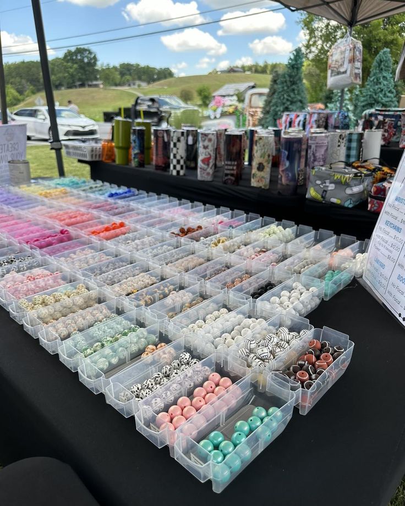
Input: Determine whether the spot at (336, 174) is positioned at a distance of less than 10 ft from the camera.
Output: Yes.
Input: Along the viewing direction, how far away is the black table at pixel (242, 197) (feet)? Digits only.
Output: 7.3
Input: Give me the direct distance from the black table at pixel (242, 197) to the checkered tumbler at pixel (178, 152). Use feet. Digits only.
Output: 1.3
